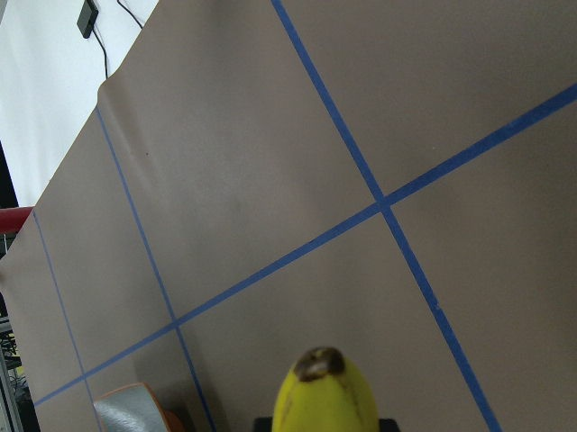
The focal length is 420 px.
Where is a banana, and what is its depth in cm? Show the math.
Pixel: (325, 395)
Edge pixels: (279, 389), (370, 389)
Size in pixels = 370 - 279 = 91 px
Actual size ≈ 3.1 cm
Depth = focal length · actual size / size in pixels = 420 · 3.1 / 91 = 14.3 cm
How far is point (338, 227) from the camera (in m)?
0.42
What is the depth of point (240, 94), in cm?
49.2
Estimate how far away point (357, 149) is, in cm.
40.0
